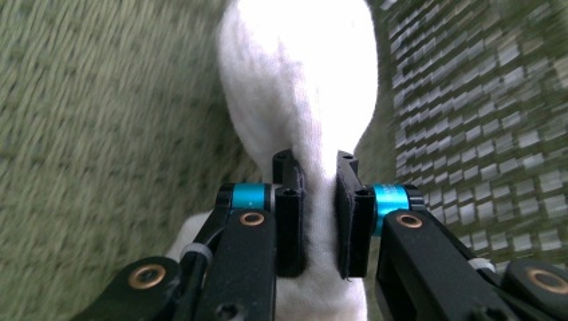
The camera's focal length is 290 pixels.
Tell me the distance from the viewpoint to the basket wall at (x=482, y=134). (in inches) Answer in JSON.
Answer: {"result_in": 6.8}
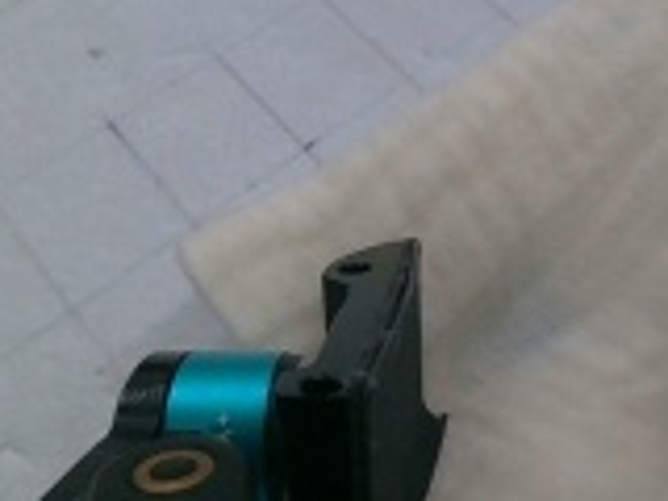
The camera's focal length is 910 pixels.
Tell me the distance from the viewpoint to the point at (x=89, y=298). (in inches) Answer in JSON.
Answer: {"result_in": 5.2}
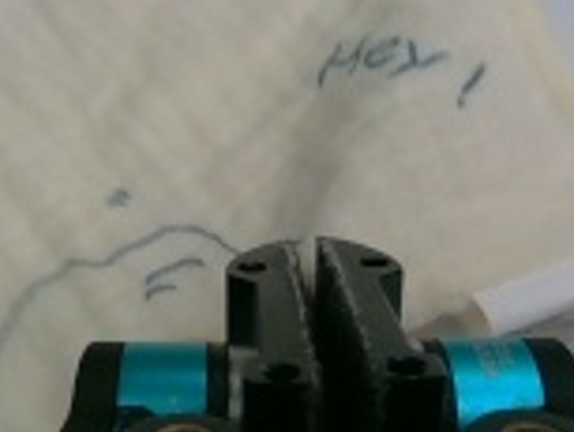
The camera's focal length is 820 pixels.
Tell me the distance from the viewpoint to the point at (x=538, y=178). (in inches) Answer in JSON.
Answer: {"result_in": 5.2}
